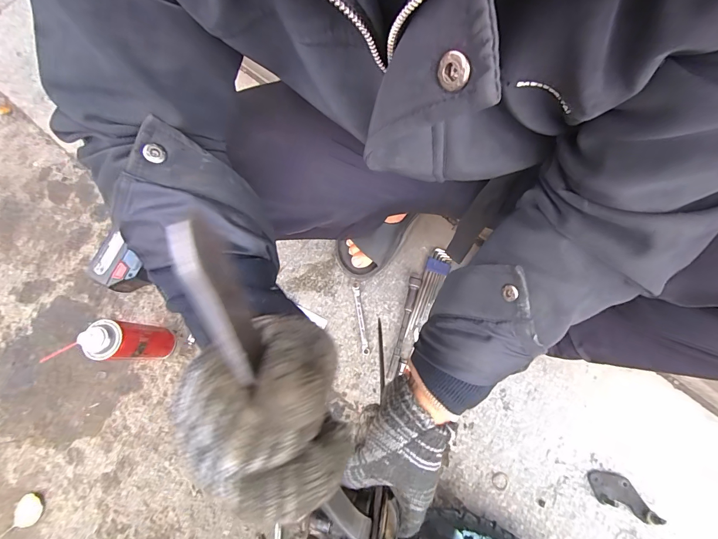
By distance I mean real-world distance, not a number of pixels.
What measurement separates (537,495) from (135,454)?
2.278 ft

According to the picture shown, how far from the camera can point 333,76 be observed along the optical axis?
0.703 feet

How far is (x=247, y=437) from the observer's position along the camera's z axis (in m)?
0.13

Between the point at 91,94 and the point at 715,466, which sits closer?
the point at 91,94

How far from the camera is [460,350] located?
290 millimetres

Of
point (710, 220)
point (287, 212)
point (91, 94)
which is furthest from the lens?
point (287, 212)

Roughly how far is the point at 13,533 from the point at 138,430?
0.25 metres

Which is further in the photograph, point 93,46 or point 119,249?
point 119,249

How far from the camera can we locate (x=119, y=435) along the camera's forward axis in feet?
2.04

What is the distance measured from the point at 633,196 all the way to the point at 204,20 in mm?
269

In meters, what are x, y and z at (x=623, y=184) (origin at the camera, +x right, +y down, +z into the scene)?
(0.154, -0.049, 0.205)

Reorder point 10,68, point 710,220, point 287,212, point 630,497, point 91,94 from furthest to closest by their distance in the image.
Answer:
point 10,68 → point 630,497 → point 287,212 → point 91,94 → point 710,220

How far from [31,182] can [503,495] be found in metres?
1.12

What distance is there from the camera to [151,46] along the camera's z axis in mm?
210

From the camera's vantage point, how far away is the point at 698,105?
0.15 m

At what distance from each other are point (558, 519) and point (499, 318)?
1.739 ft

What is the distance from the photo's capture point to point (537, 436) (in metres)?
0.61

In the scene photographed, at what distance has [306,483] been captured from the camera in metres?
0.14

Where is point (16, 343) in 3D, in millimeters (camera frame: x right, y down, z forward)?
(-650, 140, 666)

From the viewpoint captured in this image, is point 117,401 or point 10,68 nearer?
point 117,401

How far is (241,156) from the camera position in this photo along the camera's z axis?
1.158ft

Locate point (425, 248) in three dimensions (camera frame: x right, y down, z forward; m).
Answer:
(0.133, -0.042, 0.700)

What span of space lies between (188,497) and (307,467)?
606 millimetres
